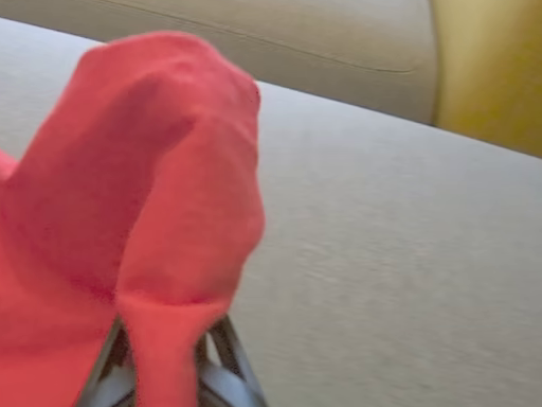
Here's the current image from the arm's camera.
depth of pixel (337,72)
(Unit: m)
~0.546 meters.
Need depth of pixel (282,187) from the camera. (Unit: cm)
~28.2 centimeters.
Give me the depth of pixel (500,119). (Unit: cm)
~52.9 centimeters.
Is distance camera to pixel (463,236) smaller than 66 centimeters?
Yes.
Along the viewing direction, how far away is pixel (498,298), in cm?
~26.4 centimeters.
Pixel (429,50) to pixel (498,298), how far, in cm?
~39.8 centimeters.
